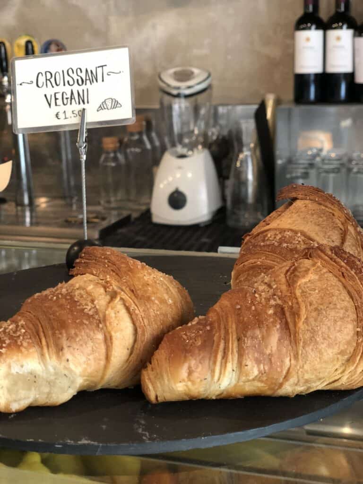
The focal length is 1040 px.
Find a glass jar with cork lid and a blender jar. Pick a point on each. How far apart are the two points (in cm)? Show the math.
Glass jar with cork lid: at (113, 175), depth ≈ 267.2 cm
Blender jar: at (185, 108), depth ≈ 255.0 cm
Offset in the image plane ≈ 24.2 cm
Depth offset = 267.2 - 255.0 = 12.2 cm
Distance = √(offset in the image plane² + depth offset²) = √(24.2² + 12.2²) = 27.1 cm
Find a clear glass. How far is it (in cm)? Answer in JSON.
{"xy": [246, 181], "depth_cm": 245.1}
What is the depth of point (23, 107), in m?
1.711
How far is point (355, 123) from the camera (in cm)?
245.3
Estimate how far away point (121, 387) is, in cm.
142.3
